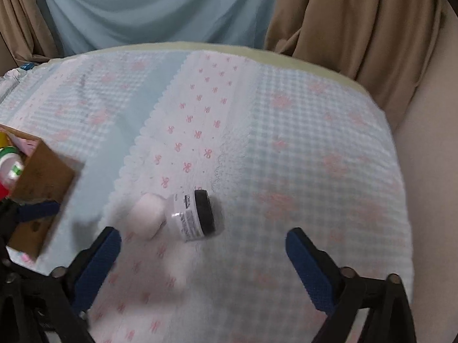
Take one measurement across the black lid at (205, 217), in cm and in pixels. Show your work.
Physical size ≈ 5.1 cm
Endpoints: (199, 189), (210, 235)
Apparent size = sqrt((210 - 199)^2 + (235 - 189)^2) = 47 px
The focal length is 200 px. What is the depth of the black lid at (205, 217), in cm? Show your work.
Depth = focal length * physical size / apparent size = 200 * 5.1 / 47 = 21.7 cm
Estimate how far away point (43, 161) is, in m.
0.221
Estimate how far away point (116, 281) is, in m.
0.206
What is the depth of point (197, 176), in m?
0.273
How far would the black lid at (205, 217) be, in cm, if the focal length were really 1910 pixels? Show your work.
Depth = focal length * physical size / apparent size = 1910 * 5.1 / 47 = 207.3 cm
